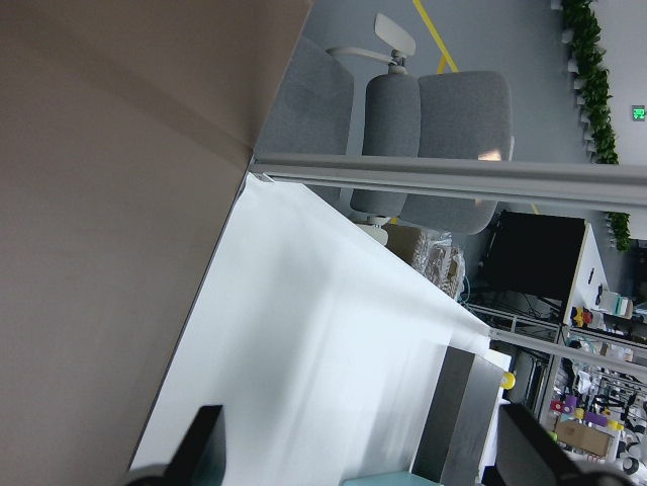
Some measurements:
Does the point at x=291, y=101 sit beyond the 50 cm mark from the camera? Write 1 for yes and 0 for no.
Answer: 1
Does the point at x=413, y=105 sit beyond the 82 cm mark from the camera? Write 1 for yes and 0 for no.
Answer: 1
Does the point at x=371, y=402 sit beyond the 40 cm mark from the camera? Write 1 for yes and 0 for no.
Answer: 1
